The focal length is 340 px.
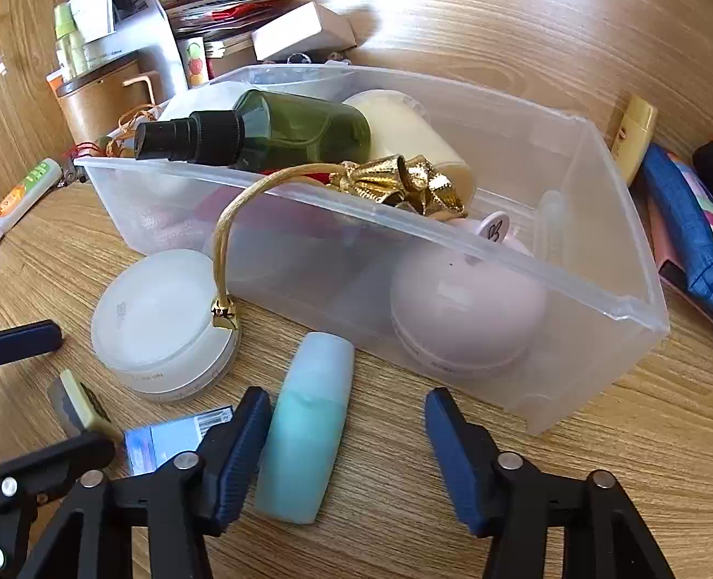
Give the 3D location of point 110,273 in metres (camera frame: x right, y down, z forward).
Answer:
(-0.155, -0.013, 0.172)

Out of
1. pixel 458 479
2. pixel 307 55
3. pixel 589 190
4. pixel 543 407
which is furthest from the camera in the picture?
pixel 307 55

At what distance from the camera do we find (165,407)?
4.71 inches

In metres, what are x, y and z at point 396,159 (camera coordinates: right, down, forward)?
(0.011, -0.035, 0.085)

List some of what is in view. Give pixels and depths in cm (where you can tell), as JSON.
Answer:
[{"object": "clear bin", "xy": [569, 300]}, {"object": "teal tube", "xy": [305, 430], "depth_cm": 10.4}]

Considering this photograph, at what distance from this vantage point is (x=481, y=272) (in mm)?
75

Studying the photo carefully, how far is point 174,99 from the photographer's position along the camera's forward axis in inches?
5.55

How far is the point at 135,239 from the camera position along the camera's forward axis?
170 millimetres

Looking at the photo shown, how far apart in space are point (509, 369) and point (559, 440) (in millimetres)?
53

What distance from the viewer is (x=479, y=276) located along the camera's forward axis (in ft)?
0.250

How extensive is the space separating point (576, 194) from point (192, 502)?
0.733 feet

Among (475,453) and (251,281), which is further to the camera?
(251,281)

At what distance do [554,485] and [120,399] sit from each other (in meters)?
0.168

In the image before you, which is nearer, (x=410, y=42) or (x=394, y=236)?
(x=394, y=236)

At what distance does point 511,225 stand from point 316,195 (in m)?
0.159

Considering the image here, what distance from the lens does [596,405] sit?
4.74 inches

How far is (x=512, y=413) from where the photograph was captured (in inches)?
4.70

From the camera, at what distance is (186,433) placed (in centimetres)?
10.6
